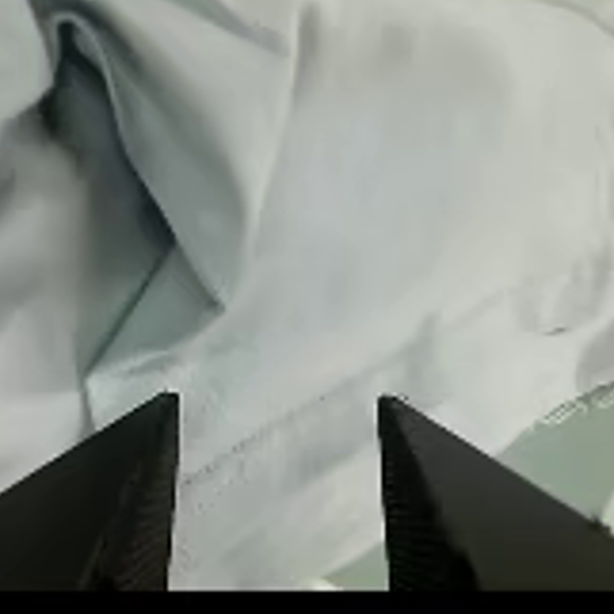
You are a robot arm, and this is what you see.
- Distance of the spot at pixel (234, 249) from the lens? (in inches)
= 9.2
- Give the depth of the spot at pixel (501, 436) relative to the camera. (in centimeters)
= 34.6
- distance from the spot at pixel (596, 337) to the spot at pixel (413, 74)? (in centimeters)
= 16.2
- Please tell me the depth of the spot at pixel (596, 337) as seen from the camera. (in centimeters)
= 36.2
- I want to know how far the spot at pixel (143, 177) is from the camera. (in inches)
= 8.2
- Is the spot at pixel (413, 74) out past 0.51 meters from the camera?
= no
